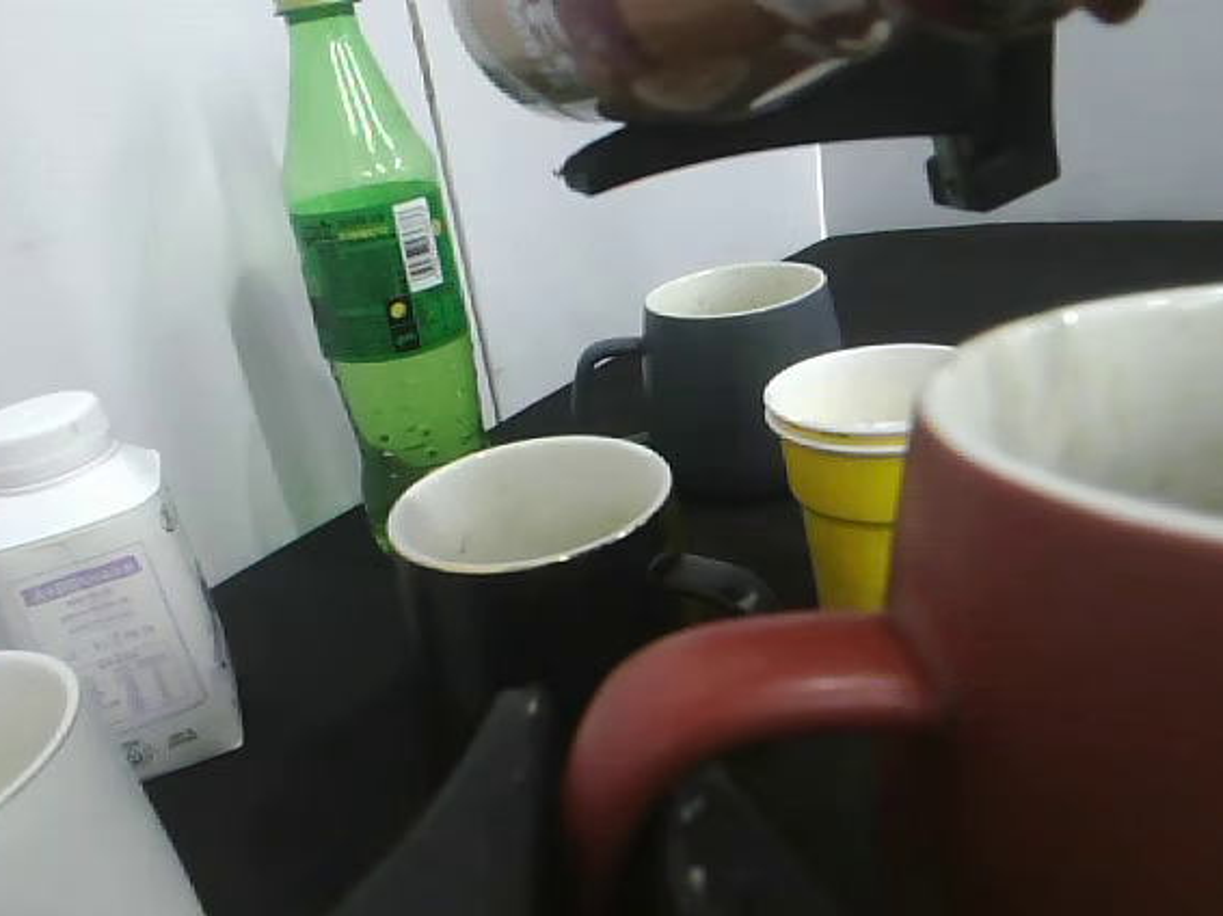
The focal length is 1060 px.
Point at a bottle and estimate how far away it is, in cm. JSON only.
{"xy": [366, 199], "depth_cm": 39.4}
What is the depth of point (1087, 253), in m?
0.672
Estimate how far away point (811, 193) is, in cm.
82.0
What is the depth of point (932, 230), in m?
0.790
